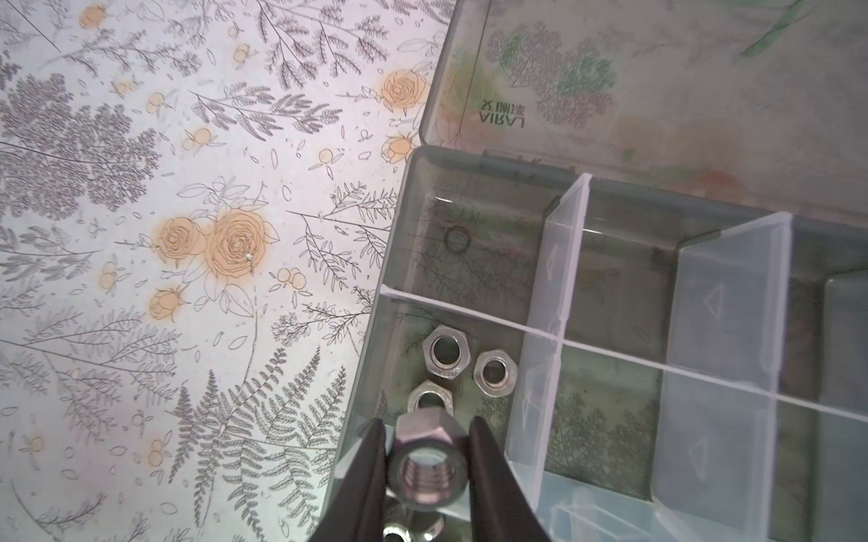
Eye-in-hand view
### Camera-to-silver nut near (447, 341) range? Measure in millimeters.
167 mm

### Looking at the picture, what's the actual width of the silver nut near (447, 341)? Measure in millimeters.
23 mm

